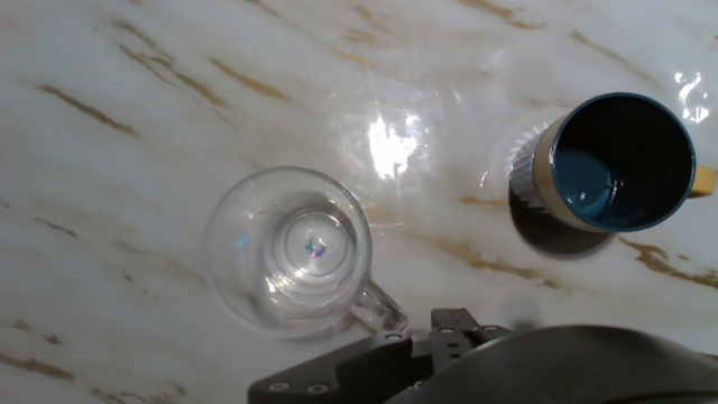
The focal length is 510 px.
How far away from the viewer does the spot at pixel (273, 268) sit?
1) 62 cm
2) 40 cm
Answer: 2
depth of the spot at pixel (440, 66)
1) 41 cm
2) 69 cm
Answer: 1
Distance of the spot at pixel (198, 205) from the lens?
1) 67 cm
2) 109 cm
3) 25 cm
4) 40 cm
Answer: 4
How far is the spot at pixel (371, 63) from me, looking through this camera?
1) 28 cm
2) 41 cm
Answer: 2
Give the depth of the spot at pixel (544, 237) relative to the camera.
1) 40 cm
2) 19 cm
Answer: 1
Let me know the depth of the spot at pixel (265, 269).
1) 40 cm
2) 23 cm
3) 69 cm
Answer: 1
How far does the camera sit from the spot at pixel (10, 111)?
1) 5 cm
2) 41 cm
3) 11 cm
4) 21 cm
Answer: 2
